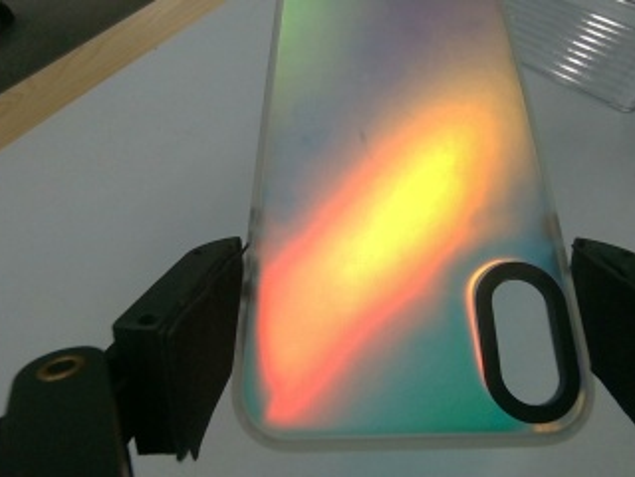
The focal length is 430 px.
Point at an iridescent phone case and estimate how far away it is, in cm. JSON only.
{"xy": [403, 213], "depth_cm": 9.2}
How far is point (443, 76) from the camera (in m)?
0.11
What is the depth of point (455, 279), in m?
0.09
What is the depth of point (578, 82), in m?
0.33
